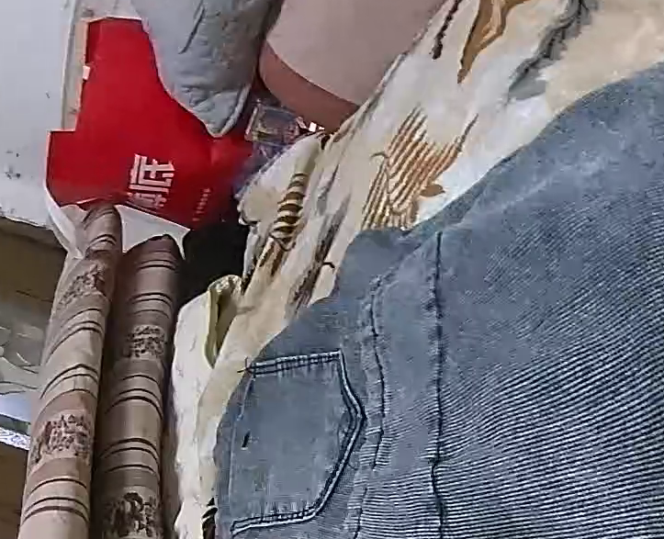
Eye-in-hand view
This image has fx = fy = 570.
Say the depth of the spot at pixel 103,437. Roughly 74.3 cm.
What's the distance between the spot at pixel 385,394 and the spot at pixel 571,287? Roughly 11.7 cm.
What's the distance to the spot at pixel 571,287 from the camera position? Roughly 15.3 cm.
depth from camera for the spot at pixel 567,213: Roughly 16.6 cm.
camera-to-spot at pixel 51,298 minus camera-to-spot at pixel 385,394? Roughly 116.8 cm.
